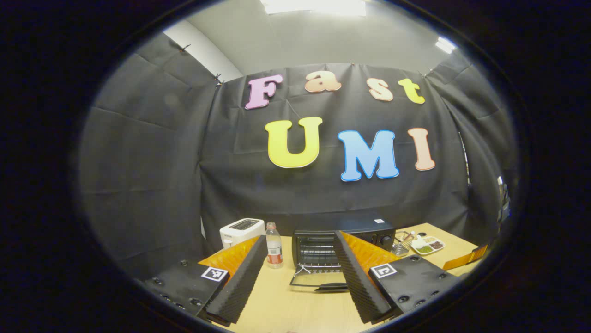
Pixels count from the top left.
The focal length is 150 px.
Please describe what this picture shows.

A fisheye view shows two gripper fingers over a light wooden table with kitchen items, in front of a black curtain bearing colourful letters that read "Fast UMI".

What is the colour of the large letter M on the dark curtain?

The letter M is blue.

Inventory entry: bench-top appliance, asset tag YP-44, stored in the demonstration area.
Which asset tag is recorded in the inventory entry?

The recorded asset tag is YP-44.

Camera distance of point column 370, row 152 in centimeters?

Maybe 78.1 centimetres.

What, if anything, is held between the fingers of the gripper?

Nothing is being held.

